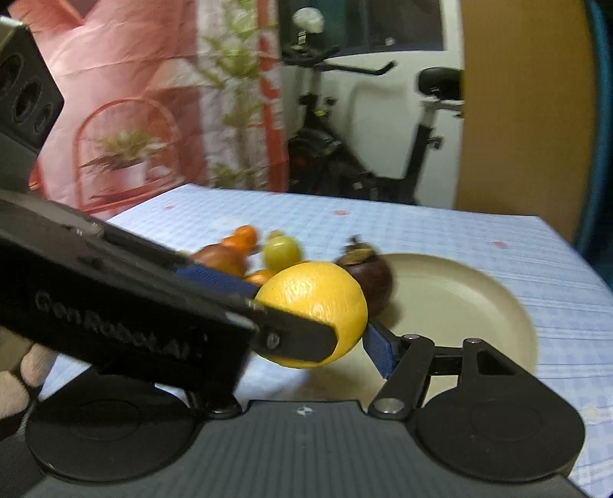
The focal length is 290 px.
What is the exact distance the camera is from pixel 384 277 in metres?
0.217

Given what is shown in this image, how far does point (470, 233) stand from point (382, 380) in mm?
310

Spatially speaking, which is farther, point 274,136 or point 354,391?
point 274,136

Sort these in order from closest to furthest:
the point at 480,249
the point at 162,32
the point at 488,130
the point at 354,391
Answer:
the point at 354,391
the point at 480,249
the point at 488,130
the point at 162,32

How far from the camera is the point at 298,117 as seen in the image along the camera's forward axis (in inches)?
61.23

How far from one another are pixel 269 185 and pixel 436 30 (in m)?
1.123

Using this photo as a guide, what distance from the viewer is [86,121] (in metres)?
0.670

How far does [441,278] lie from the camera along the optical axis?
0.262 m

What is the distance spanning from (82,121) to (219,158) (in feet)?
1.895

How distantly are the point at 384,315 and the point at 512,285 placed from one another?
0.170 meters

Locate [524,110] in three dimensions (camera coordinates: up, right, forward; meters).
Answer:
(0.283, 0.440, 0.388)

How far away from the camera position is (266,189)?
1285 mm

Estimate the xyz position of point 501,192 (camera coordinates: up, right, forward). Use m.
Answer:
(0.131, 0.427, 0.500)

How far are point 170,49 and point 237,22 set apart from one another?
0.320 m

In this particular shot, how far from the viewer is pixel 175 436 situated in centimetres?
4.4

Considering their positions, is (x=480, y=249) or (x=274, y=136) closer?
(x=480, y=249)

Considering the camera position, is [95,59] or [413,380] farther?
[95,59]

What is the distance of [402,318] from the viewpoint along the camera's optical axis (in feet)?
0.754

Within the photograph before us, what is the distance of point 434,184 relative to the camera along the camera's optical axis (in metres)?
1.187

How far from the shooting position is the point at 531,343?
0.156 metres

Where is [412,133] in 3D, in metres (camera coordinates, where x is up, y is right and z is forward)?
(0.550, 0.500, 1.174)

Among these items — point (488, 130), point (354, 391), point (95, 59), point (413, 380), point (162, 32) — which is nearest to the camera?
point (413, 380)

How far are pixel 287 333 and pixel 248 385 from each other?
0.349 ft
